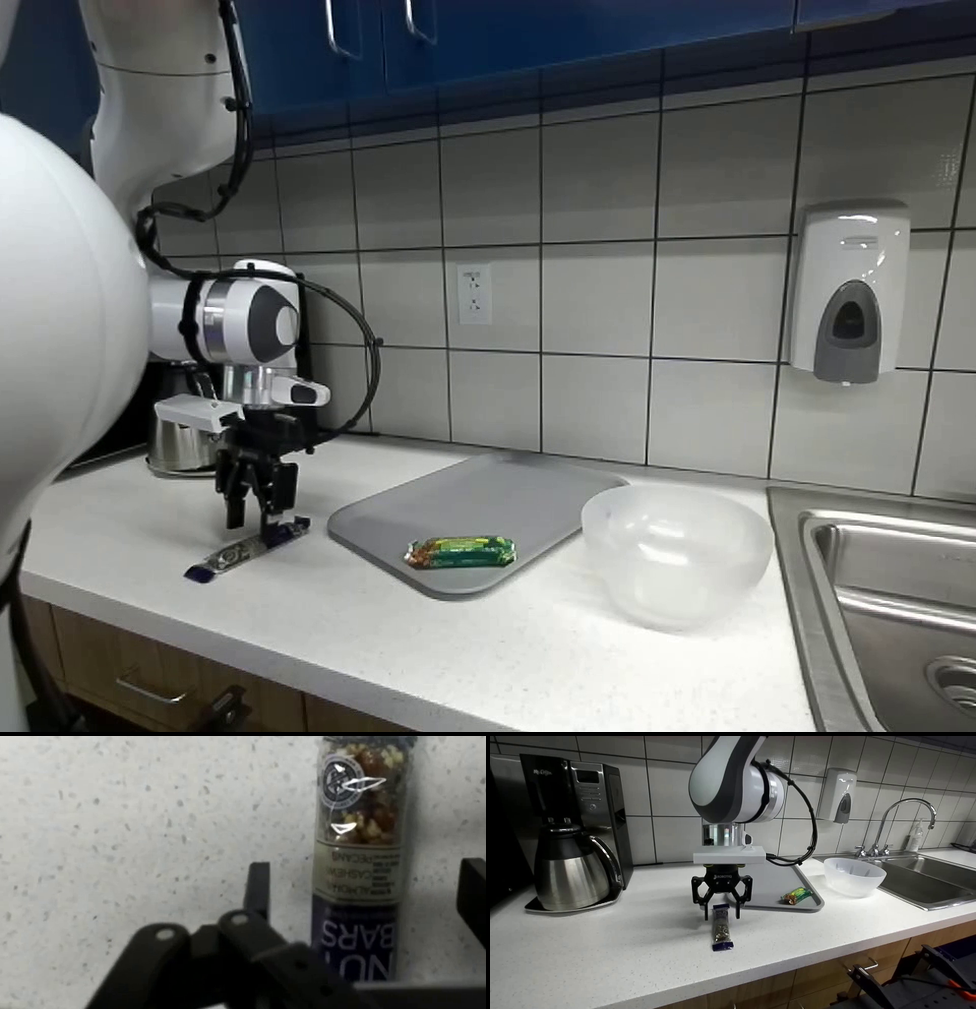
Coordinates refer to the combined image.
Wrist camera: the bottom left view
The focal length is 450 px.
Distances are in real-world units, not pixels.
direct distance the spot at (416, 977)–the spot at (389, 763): 4 inches
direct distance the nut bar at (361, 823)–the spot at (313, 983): 4 inches
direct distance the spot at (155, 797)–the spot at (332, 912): 3 inches
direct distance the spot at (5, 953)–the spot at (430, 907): 7 inches
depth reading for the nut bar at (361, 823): 7 inches
